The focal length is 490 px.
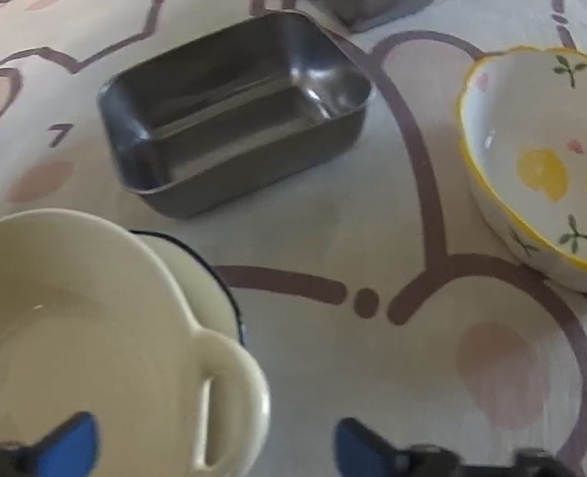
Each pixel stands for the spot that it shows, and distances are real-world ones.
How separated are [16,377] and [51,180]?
16.2cm

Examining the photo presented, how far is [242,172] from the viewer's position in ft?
0.787

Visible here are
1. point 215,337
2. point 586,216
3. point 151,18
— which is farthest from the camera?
point 151,18

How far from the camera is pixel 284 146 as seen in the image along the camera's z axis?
0.771 feet

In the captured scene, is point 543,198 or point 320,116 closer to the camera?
point 543,198

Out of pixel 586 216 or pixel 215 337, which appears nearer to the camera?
pixel 215 337

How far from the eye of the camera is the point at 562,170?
9.60 inches

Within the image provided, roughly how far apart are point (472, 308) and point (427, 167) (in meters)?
0.083

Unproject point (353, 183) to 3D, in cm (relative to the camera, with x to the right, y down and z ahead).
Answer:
(3.2, -2.9, 26.0)

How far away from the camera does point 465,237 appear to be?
9.29 inches

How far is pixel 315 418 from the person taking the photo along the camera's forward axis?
19.9 centimetres

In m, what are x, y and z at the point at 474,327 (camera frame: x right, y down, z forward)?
(0.084, 0.038, 0.212)

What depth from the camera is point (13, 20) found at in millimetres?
441

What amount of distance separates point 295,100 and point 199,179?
10.1 centimetres

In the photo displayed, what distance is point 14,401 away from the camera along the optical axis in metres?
0.170

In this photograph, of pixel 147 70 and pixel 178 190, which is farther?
pixel 147 70

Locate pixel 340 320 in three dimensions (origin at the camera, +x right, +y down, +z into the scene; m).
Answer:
(0.022, 0.037, 0.221)

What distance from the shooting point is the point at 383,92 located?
294 mm

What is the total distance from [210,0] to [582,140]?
30.2cm

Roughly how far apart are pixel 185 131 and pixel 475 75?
0.174 m

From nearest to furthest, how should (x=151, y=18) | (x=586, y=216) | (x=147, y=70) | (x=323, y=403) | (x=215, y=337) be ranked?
(x=215, y=337), (x=323, y=403), (x=586, y=216), (x=147, y=70), (x=151, y=18)

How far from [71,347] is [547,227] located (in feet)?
0.756

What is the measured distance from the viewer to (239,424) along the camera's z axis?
0.122 meters
